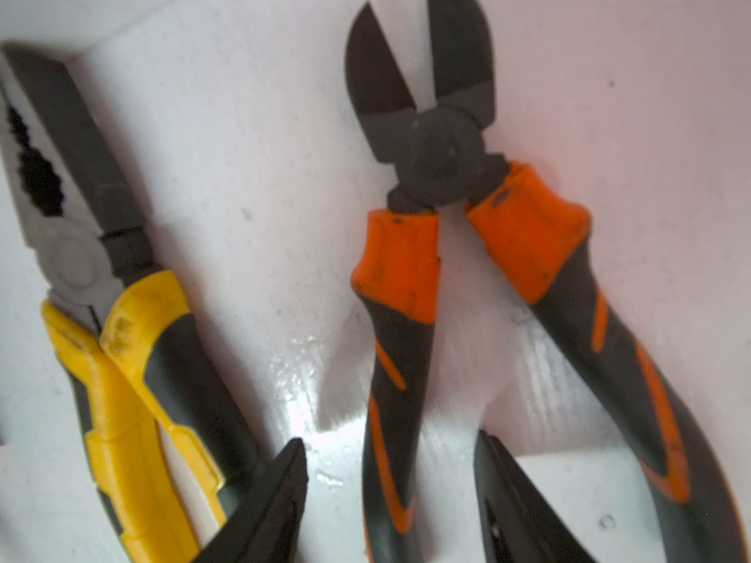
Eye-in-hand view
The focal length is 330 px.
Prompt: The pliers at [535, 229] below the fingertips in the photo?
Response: no

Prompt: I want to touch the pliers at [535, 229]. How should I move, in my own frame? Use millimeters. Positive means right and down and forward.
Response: [26, -65, -2]

